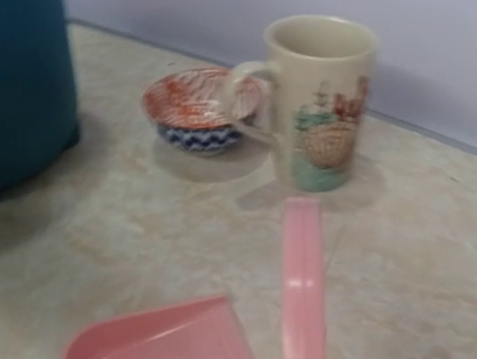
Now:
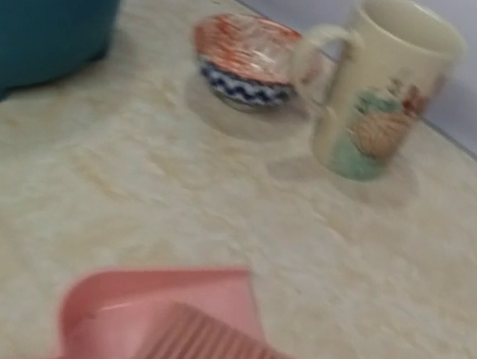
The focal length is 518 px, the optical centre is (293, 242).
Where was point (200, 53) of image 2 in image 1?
[153, 117]
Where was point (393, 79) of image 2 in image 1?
[317, 94]
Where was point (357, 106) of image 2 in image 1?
[297, 126]
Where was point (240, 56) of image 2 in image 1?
[196, 108]
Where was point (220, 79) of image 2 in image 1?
[175, 136]
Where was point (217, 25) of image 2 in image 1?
[166, 87]
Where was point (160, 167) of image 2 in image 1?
[141, 225]
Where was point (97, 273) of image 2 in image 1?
[90, 328]
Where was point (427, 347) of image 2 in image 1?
[410, 330]
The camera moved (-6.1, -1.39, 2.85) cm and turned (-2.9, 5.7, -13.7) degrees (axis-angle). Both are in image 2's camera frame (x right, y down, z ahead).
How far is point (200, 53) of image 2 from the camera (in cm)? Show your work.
In image 1: (153, 117)
Lens distortion: too large to triangulate
Depth ≈ 41.4 cm
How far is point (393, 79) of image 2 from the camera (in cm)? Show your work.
In image 1: (317, 94)
Lens distortion: too large to triangulate
Depth ≈ 36.5 cm
